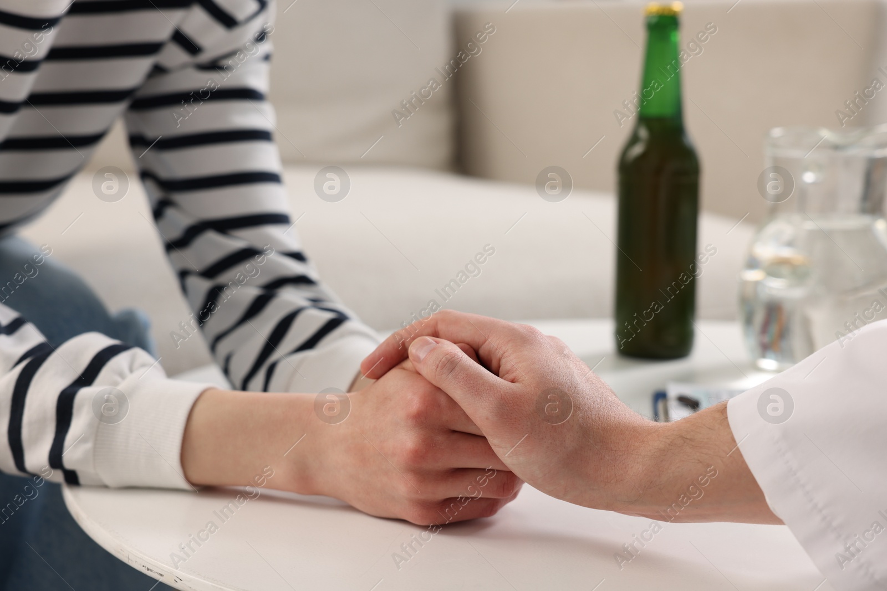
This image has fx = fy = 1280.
check: width of the white sleeve cuff near (147, 435) < 30 millimetres? Answer in JSON.
Answer: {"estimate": false}
Is the white sleeve cuff near (147, 435) nearer the camera than the bottle neck, or is it the reverse? Answer in JSON.
Answer: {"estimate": "white sleeve cuff"}
Exceeds 70 millimetres in width: the bottle neck? Answer in JSON.
Answer: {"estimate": false}
